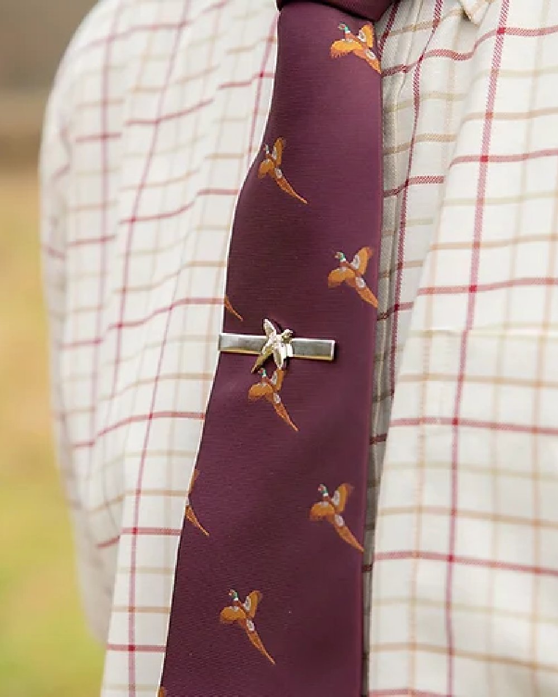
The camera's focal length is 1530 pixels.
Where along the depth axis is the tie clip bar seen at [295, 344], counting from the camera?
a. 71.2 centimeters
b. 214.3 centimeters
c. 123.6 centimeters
a
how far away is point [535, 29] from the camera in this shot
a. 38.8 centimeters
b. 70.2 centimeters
b
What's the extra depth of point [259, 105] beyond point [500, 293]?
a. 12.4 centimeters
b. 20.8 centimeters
a
